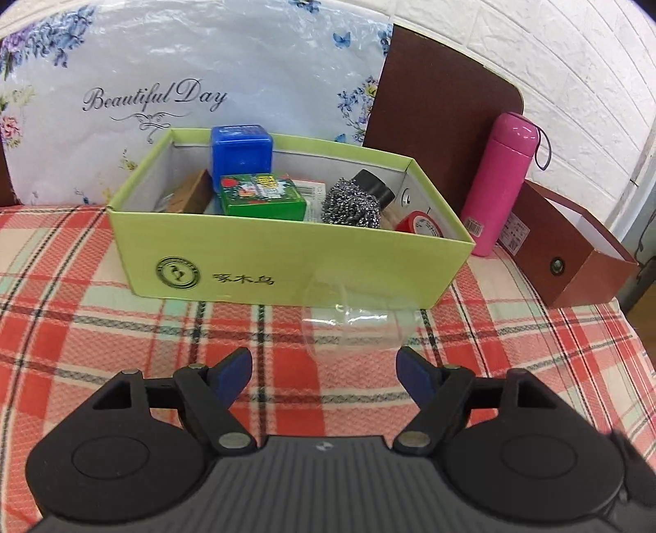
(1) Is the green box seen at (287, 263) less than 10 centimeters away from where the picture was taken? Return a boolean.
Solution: False
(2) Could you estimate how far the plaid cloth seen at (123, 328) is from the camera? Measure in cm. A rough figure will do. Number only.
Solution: 20
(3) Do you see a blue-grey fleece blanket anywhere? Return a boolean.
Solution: False
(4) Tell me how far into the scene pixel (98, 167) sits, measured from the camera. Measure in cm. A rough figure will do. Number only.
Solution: 27
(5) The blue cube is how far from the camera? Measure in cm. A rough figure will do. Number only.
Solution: 24
